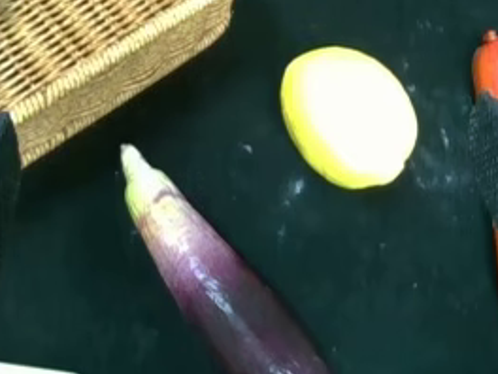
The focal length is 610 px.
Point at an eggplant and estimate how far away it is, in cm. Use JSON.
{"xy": [232, 308], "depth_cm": 28.7}
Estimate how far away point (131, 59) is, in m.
0.298
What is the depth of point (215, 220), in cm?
33.7
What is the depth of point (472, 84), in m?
0.389
